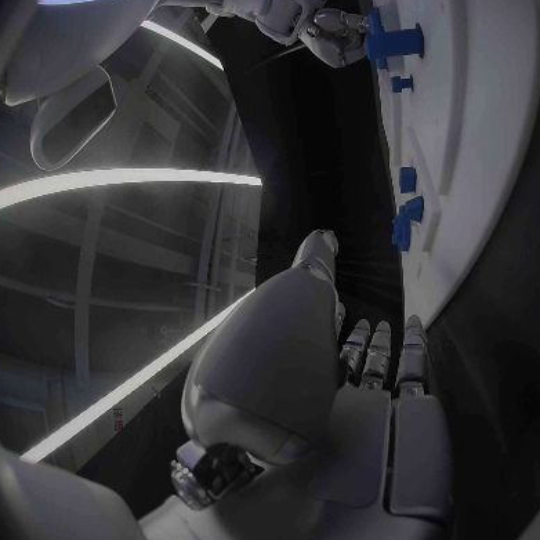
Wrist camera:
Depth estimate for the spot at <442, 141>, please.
0.2 ft
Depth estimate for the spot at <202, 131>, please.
8.1 ft
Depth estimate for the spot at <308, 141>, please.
4.1 ft
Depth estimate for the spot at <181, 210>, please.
7.7 ft
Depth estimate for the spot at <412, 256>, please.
0.6 ft
